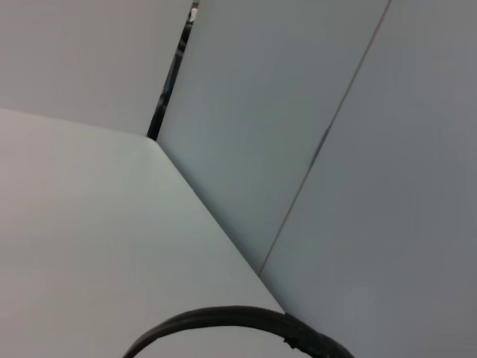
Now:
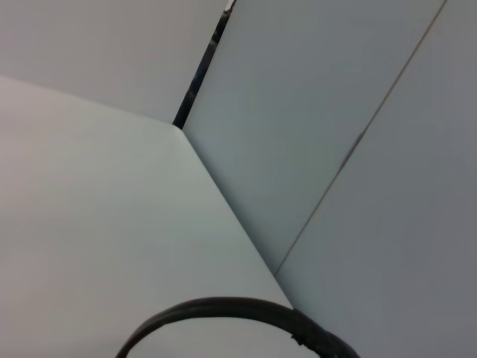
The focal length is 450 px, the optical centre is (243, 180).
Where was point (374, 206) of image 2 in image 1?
[347, 199]
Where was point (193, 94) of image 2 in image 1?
[164, 104]
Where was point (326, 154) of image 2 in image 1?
[297, 152]
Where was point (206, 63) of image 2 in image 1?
[175, 73]
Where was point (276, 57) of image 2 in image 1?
[241, 61]
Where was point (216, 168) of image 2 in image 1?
[193, 176]
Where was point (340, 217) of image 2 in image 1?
[315, 212]
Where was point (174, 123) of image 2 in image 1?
[147, 135]
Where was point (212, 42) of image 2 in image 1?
[178, 52]
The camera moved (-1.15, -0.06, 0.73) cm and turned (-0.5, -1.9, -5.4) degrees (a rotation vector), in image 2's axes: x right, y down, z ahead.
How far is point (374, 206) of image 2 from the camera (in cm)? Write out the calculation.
Same point in image 1: (347, 199)
Lens distortion: small
Without the rotation = (347, 199) rotated by (0.5, 1.9, 5.4) degrees = (361, 206)
Shift in x = 361 − 374 = -13 px
Pixels from centre = 361 − 243 = 118 px
Depth = (focal length × move right − pixels from centre × move ahead) / shift = (450 × (-1.15) − 118 × 0.73) / (-13) = (-517.5 − 86.14) / (-13) = -603.64 / (-13) = 46.4 cm
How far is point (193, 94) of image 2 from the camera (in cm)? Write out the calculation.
Same point in image 1: (164, 104)
Lens distortion: small
Without the rotation = (164, 104) rotated by (0.5, 1.9, 5.4) degrees = (187, 94)
Shift in x = 187 − 193 = -6 px, too small to triangulate
Depth by eye ≈ 84.9 cm
